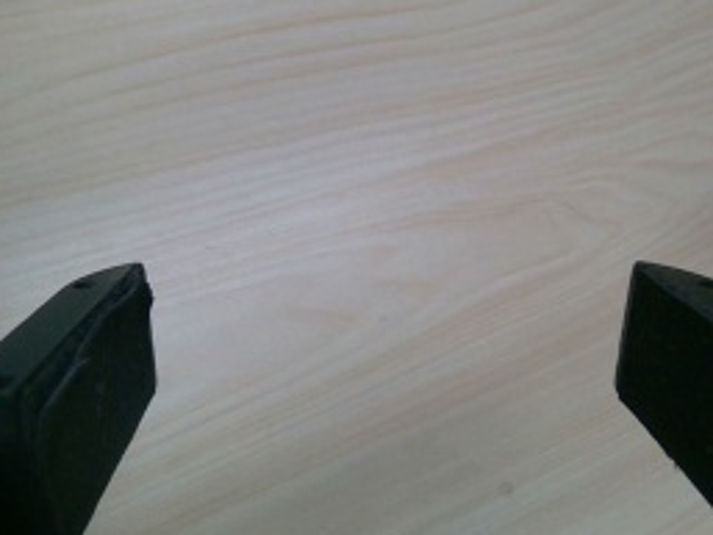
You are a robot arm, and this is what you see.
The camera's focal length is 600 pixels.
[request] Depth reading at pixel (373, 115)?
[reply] Around 27.0cm.
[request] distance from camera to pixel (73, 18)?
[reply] Around 23.9cm.
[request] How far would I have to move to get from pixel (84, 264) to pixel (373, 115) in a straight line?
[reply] Around 13.7cm.
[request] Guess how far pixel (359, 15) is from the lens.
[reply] Around 27.9cm.
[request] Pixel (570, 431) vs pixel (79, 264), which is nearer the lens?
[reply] Pixel (79, 264).
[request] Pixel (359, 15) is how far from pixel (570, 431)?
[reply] Around 20.9cm.
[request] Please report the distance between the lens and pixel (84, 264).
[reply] Around 22.1cm.
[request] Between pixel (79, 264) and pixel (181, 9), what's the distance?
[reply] Around 11.9cm.
